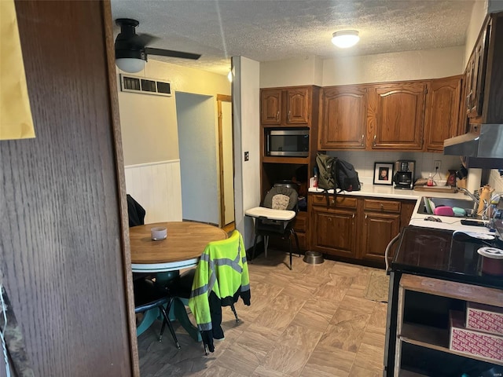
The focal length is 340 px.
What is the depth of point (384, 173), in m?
4.195
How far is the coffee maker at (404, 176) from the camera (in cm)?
399.2
